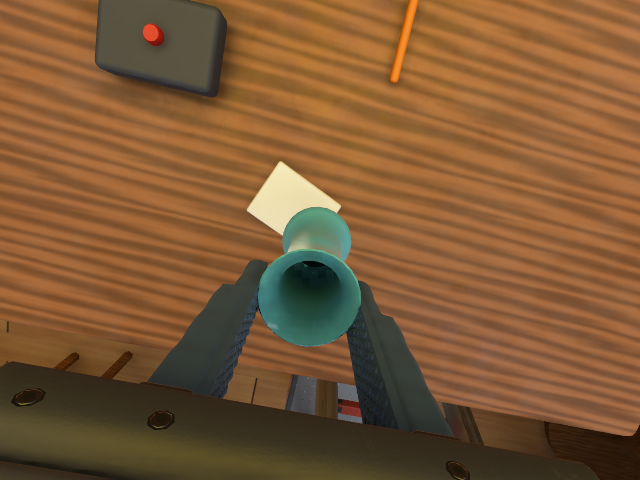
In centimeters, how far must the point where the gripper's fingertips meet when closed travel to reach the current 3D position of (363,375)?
8.0

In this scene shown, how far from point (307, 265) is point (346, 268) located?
0.120m

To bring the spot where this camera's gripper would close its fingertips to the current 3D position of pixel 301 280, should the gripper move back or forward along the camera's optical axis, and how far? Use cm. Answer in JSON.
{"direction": "forward", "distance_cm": 3.5}

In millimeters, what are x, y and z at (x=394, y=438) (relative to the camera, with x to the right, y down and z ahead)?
(16, 42, 72)

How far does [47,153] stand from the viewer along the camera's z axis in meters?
0.429

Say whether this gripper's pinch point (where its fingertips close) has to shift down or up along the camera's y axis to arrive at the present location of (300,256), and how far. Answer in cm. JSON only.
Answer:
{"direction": "up", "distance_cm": 2.2}

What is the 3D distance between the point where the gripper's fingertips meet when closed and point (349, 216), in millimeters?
260

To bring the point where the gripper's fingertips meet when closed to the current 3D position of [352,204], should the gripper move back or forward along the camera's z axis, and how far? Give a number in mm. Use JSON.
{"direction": "forward", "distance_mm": 244}

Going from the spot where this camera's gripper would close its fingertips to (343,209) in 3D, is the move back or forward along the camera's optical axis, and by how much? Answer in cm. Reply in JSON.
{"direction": "forward", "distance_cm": 24.5}

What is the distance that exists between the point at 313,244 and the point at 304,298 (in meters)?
0.037

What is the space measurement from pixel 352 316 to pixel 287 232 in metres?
0.132

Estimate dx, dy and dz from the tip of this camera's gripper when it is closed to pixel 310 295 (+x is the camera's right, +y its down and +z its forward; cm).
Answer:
(0.2, 0.6, 1.3)

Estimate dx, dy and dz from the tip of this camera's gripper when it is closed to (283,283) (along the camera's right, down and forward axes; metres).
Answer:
(-0.014, -0.004, -0.005)

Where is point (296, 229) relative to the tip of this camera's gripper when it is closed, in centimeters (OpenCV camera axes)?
(-1.1, -3.8, 7.1)

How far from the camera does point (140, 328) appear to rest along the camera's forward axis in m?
0.486

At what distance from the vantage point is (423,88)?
419 millimetres

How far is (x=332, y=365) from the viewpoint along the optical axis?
50.5 centimetres

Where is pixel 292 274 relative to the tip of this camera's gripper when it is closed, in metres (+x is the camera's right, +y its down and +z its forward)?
(-0.011, -0.006, 0.029)

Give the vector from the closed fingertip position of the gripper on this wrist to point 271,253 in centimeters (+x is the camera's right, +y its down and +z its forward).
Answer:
(-5.8, -1.1, 25.8)

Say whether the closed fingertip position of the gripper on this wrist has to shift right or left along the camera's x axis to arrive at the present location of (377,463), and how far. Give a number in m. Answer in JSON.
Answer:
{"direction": "right", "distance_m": 0.019}
